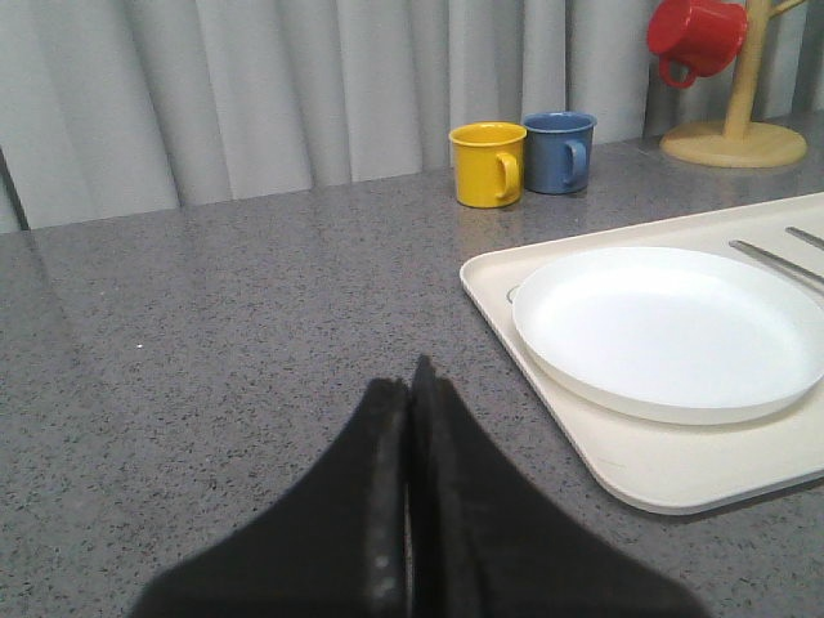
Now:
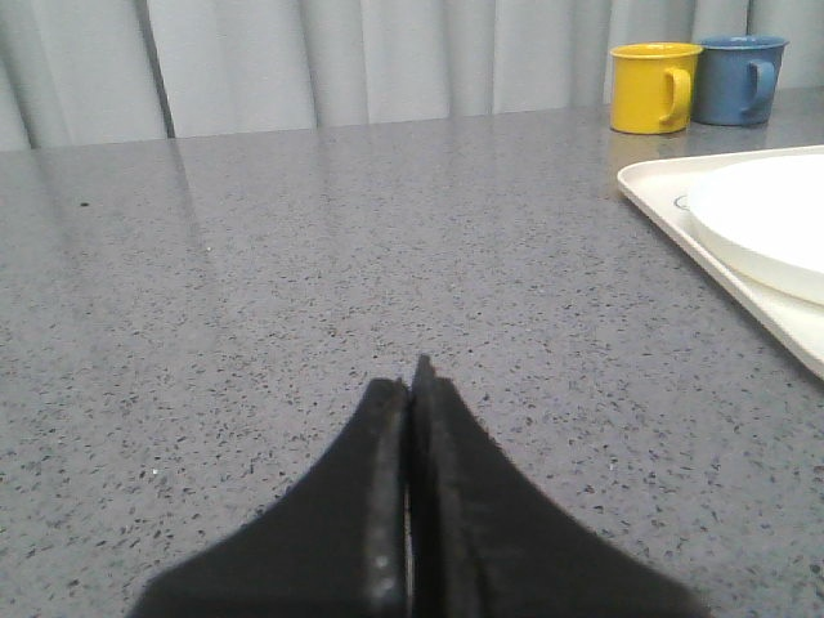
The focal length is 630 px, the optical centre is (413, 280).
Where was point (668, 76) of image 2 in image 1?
[499, 161]
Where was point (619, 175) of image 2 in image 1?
[461, 272]
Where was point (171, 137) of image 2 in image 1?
[25, 227]
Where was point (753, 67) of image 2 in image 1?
[569, 148]
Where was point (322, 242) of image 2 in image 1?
[197, 368]
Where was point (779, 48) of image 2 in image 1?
[589, 129]
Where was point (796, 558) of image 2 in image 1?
out of view
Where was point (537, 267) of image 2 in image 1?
hidden
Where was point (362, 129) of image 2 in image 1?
[227, 208]
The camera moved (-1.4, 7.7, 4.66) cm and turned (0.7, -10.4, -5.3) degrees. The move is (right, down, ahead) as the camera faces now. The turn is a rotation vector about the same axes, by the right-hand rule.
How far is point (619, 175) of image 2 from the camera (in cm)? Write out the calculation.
In image 1: (461, 272)
Lens distortion: small
With the camera's turn undone = (461, 272) rotated by (-0.7, 10.4, 5.3) degrees = (579, 290)
Parallax in y = 290 - 175 = 115 px
Pixels from centre = 290 - 280 = 10 px
Depth = (focal length * move down - pixels from centre * move ahead) / parallax = (630 * 7.7 - 10 * 4.66) / 115 = (4851 - 46.6) / 115 = 4804.4 / 115 = 41.8 cm
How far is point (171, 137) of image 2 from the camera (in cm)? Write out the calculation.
In image 1: (25, 227)
Lens distortion: small
With the camera's turn undone = (25, 227) rotated by (-0.7, 10.4, 5.3) degrees = (174, 211)
Parallax in y = 211 - 137 = 74 px
Pixels from centre = 211 - 280 = -69 px
Depth = (focal length * move down - pixels from centre * move ahead) / parallax = (630 * 7.7 - (-69) * 4.66) / 74 = (4851 - (-321.54)) / 74 = 5172.54 / 74 = 69.9 cm
